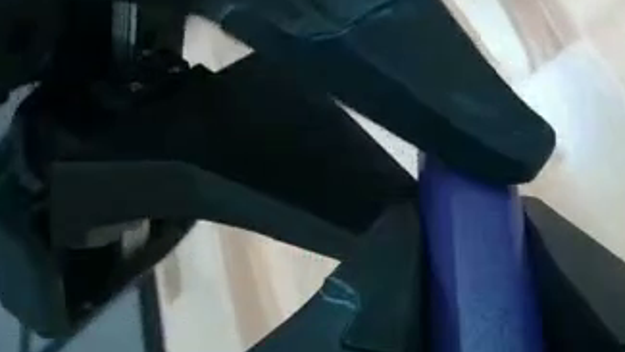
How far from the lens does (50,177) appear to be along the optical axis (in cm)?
12.9

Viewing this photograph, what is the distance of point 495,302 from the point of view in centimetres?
7.8

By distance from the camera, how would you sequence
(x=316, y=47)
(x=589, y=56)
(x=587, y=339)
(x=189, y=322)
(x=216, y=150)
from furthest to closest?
(x=189, y=322)
(x=589, y=56)
(x=216, y=150)
(x=316, y=47)
(x=587, y=339)

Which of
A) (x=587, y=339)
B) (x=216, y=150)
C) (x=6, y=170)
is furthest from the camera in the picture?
(x=6, y=170)

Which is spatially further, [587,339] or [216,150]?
[216,150]

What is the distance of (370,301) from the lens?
0.070 meters

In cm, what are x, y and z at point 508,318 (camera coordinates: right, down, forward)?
(2.4, 1.8, 7.6)

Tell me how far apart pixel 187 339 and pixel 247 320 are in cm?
5.3

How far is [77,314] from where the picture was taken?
0.167 metres

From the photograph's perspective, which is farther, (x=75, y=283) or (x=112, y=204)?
(x=75, y=283)

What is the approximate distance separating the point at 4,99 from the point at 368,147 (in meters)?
0.071

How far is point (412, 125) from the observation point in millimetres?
94

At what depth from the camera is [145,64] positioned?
0.138 meters

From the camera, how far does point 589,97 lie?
270mm

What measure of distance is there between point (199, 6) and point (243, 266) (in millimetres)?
313

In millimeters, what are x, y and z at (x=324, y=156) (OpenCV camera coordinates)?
(3, -4, 125)

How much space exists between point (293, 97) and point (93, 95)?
0.132 ft

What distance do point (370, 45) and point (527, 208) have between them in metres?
0.036

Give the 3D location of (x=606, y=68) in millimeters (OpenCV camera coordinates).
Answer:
(135, -49, 268)

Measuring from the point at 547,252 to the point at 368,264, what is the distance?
2.4cm

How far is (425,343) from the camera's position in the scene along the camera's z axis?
0.258 ft

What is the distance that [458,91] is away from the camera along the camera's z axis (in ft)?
0.307

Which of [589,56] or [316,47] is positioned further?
[589,56]
